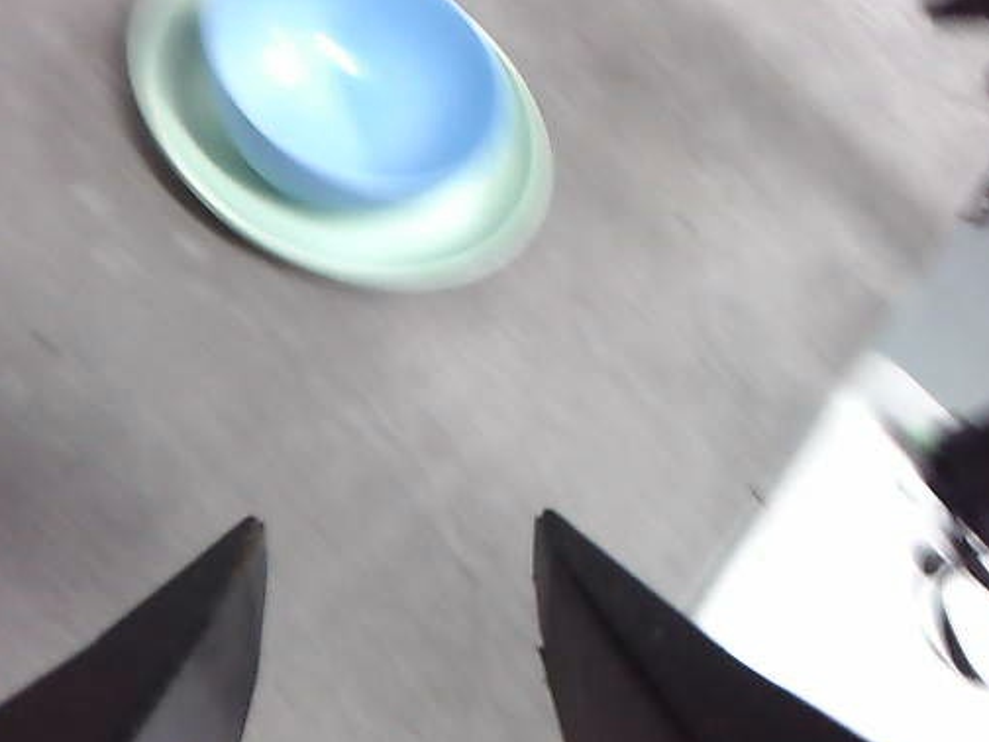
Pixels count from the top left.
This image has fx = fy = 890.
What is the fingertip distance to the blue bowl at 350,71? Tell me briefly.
37.3 cm, roughly.
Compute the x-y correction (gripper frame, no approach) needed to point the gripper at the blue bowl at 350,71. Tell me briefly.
You'd move 2.8 cm to the left and 3.4 cm up.
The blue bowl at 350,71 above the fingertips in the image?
Yes.
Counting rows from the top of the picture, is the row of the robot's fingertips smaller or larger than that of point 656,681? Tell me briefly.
The row number is smaller for the robot's fingertips.
